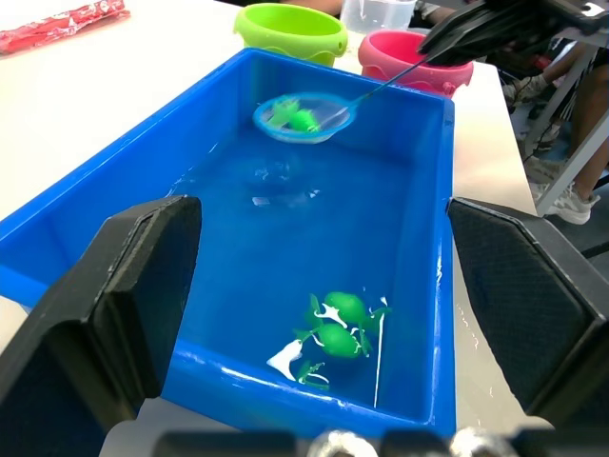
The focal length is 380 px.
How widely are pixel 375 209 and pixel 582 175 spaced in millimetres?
1355

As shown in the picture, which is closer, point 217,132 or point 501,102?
point 217,132

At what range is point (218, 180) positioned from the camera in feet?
0.972

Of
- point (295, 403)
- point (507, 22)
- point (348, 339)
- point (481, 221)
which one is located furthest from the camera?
point (507, 22)

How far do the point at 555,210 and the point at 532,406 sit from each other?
1575 mm

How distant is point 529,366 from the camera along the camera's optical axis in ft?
0.217

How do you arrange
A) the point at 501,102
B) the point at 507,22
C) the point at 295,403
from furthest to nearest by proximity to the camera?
the point at 501,102
the point at 507,22
the point at 295,403

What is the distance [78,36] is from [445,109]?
0.503m

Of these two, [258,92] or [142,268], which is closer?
[142,268]

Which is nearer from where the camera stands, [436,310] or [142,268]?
[142,268]

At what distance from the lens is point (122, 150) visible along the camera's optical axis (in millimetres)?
202

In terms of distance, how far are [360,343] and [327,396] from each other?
8.1 cm

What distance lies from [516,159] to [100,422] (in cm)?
44.3

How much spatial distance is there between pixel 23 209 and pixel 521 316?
0.186 metres

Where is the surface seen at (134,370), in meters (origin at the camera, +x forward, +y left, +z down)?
(0.064, 0.029, 0.025)

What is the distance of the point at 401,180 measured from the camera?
324 millimetres

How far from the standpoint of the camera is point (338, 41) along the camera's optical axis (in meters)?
0.346

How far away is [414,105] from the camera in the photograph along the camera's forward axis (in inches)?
11.92

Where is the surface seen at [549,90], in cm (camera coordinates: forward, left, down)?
(178.5, -119.4, -66.0)

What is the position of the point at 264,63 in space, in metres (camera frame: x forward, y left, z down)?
(0.332, 0.035, -0.146)

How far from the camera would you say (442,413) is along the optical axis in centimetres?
10.4

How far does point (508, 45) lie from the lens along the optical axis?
10.62 inches

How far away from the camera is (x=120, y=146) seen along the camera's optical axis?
20.3 cm
